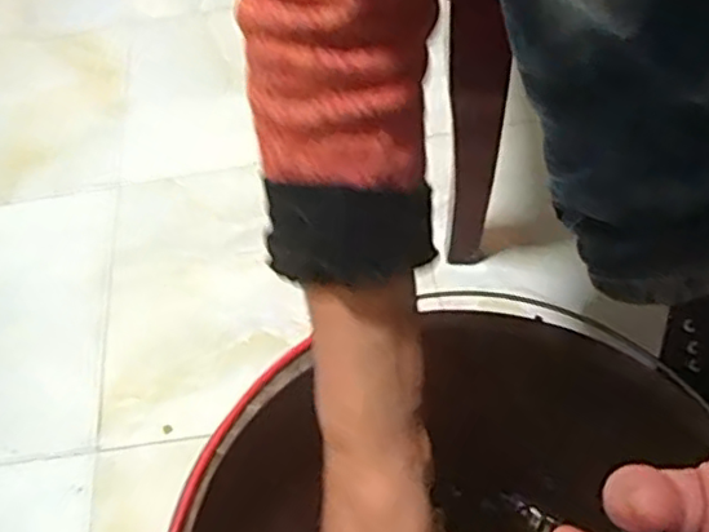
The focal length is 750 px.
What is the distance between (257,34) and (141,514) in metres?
0.41

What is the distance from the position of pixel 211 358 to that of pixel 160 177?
0.770 ft

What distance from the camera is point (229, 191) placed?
0.77 meters

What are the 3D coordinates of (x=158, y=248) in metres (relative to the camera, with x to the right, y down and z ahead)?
(-0.195, -0.017, 0.722)

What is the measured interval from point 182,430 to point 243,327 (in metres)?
0.11

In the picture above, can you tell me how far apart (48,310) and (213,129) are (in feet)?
0.90

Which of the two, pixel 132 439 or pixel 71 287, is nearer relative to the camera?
pixel 132 439

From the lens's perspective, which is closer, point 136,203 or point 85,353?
point 85,353

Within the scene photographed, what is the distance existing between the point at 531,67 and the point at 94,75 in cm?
67.0

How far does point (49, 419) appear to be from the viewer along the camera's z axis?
60.8 cm

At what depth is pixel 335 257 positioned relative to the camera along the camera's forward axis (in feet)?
0.97

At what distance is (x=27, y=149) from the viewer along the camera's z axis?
81.7 cm

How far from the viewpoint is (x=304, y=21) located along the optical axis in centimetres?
27.9

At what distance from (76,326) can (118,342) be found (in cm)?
4.6

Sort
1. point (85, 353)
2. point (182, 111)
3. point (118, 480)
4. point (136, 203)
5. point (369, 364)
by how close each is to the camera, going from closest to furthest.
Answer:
point (369, 364) < point (118, 480) < point (85, 353) < point (136, 203) < point (182, 111)

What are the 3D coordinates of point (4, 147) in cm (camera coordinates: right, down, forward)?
(-40.3, -13.6, 82.4)

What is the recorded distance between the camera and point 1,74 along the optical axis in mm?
920

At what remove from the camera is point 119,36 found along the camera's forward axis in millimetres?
955

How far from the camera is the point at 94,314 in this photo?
67.0 centimetres

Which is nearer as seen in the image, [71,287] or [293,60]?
[293,60]

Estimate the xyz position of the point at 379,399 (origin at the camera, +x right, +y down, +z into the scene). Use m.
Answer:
(0.009, 0.054, 0.311)

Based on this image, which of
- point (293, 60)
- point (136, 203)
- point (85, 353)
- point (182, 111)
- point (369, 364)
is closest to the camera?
point (293, 60)

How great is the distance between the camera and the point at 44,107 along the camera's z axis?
870mm
